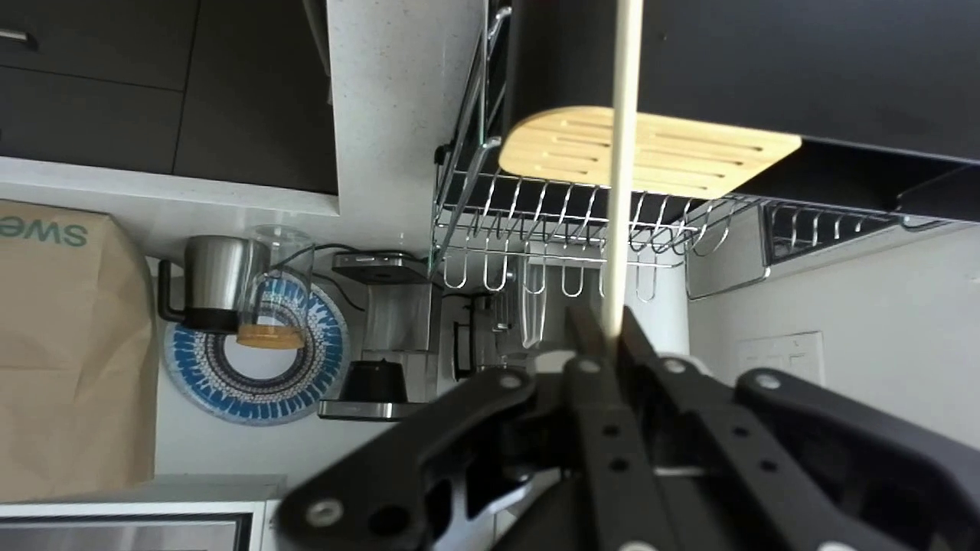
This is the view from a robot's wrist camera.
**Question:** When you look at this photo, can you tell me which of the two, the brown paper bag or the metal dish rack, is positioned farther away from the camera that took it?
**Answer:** The brown paper bag.

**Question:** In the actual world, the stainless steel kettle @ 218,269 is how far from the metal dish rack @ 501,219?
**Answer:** 0.727 metres.

